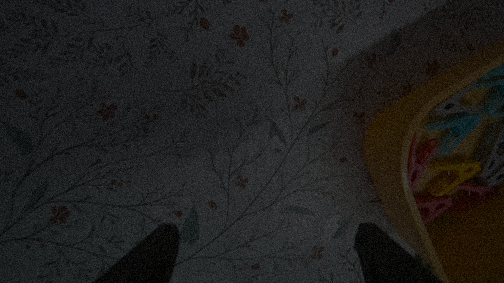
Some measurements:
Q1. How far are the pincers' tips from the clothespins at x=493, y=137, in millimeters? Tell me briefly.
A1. My estimate: 239 millimetres.

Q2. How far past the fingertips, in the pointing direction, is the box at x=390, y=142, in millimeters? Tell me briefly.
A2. Estimated 63 millimetres.

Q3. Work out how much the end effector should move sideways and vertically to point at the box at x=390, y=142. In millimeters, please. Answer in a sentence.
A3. Move the gripper 84 millimetres right and 8 millimetres up.

